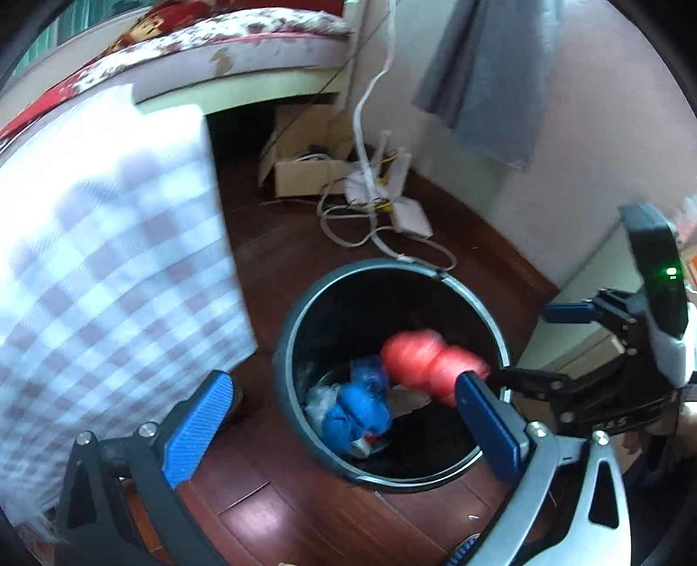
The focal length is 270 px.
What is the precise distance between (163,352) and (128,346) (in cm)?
2.9

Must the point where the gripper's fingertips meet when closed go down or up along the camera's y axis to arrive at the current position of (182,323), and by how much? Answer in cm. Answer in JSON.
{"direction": "up", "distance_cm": 1.9}

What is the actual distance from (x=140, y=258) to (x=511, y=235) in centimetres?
81.4

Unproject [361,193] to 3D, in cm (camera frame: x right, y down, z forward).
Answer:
(6.1, -30.2, 73.4)

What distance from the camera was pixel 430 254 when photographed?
2.200 feet

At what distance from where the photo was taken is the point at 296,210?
27.60 inches

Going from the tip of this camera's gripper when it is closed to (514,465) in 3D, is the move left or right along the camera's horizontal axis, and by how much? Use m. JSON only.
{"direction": "right", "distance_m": 0.053}

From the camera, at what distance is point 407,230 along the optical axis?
2.172 feet

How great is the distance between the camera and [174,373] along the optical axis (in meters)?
0.162

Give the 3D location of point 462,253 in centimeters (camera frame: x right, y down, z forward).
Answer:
(34.9, -12.4, 69.7)

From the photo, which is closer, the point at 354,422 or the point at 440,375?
the point at 440,375

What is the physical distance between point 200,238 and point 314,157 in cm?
67.6

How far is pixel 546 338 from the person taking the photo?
1.496 feet

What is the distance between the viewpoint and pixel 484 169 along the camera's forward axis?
1.972 ft

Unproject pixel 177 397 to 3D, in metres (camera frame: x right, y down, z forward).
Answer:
(-0.141, 0.087, 0.187)

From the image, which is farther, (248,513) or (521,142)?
(521,142)

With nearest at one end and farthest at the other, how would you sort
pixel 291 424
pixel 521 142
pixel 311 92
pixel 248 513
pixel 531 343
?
pixel 291 424 < pixel 248 513 < pixel 521 142 < pixel 531 343 < pixel 311 92

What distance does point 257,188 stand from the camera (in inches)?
29.32

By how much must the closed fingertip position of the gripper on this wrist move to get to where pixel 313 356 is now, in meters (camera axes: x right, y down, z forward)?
(-0.036, 0.047, 0.227)

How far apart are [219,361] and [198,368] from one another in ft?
0.073

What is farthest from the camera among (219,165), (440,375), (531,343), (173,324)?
(219,165)

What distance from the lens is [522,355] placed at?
519 millimetres

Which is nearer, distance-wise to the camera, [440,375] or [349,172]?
[440,375]

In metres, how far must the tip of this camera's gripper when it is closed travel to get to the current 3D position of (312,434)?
0.099

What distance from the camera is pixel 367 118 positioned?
789 millimetres

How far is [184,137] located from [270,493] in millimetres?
460

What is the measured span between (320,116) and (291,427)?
3.035 ft
